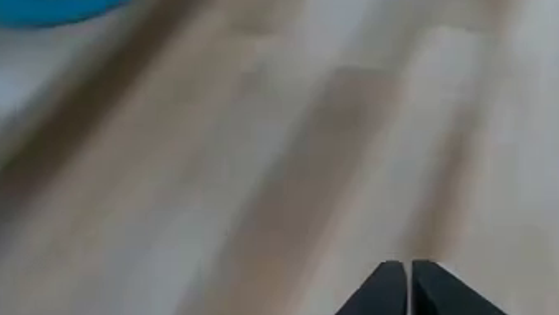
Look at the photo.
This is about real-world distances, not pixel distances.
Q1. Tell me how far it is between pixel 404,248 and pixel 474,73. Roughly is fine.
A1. 12cm

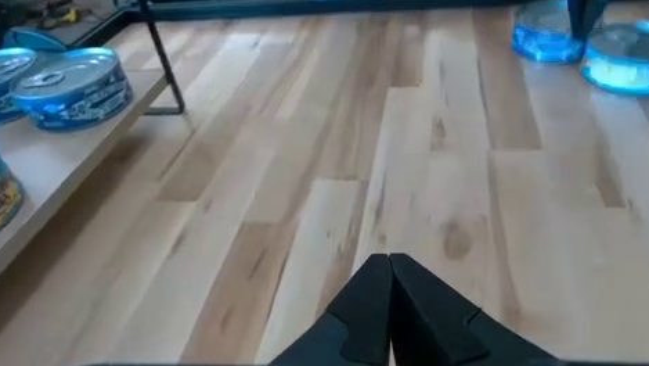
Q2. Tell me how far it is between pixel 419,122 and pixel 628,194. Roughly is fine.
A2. 17cm

